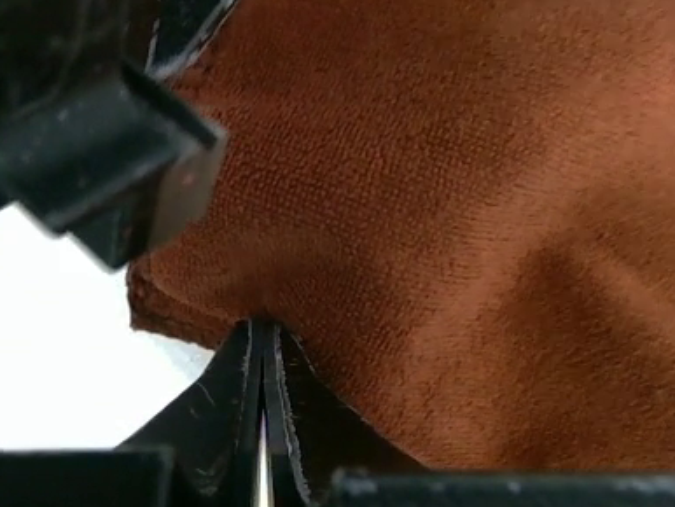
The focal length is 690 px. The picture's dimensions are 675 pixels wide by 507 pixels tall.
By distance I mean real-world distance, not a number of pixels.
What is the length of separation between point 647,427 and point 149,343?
10.8 cm

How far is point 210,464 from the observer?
0.074 m

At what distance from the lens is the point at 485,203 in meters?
0.135

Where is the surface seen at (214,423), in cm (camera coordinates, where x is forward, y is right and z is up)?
(8.8, -1.6, -2.2)

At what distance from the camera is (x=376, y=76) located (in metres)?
0.136

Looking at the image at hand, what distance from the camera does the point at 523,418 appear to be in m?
0.144

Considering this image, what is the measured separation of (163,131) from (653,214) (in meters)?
0.118

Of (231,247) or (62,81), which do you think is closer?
(62,81)

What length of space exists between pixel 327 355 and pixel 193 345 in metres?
0.039

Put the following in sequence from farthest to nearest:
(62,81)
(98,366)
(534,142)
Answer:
1. (98,366)
2. (534,142)
3. (62,81)

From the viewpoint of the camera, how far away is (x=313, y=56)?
13.8 centimetres

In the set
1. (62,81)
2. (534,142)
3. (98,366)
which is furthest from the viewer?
(98,366)

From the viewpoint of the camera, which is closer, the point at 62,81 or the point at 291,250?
the point at 62,81

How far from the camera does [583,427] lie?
0.456ft

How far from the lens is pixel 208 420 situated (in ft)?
0.292

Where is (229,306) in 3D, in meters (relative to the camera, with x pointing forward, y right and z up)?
(0.146, -0.023, -0.011)

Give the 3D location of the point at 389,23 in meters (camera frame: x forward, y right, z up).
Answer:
(0.135, 0.010, 0.045)

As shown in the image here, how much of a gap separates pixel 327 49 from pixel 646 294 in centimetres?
7.8

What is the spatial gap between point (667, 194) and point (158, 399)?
12.1 centimetres

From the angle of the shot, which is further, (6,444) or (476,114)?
(6,444)

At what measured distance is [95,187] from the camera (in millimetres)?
39

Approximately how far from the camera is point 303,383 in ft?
0.346

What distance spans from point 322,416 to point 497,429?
0.064m
